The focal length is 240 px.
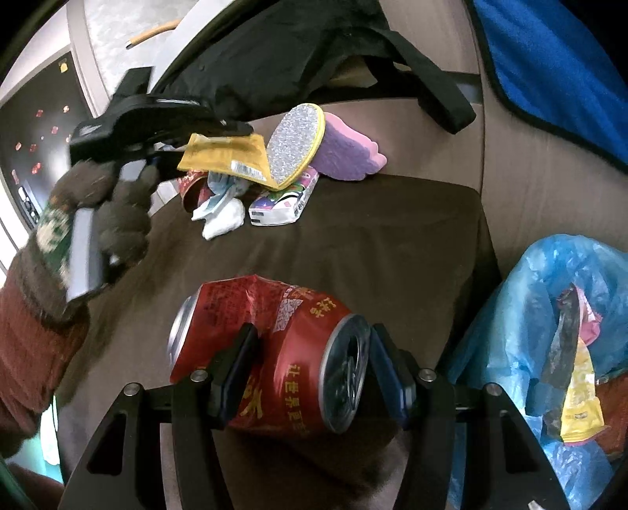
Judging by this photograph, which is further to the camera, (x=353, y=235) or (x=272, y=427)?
(x=353, y=235)

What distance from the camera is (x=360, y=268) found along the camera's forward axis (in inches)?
6.93

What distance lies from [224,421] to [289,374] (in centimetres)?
3.2

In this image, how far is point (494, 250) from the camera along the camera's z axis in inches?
8.90

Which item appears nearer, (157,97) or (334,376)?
(334,376)

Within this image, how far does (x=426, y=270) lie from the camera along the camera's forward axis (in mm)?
158

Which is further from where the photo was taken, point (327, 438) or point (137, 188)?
point (137, 188)

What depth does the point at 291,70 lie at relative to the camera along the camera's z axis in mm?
214

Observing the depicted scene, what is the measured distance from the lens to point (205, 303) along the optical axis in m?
0.111

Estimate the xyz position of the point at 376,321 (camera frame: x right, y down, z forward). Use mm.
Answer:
(39, 33, 143)

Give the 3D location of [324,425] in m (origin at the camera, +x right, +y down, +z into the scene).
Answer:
(0.005, 0.066, 0.085)

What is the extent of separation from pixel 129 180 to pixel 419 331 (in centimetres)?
23.2

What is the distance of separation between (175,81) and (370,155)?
44.3cm

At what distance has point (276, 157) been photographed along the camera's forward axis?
9.61 inches

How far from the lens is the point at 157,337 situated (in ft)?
0.611

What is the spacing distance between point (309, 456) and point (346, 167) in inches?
10.47

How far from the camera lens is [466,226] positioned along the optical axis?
0.575 feet
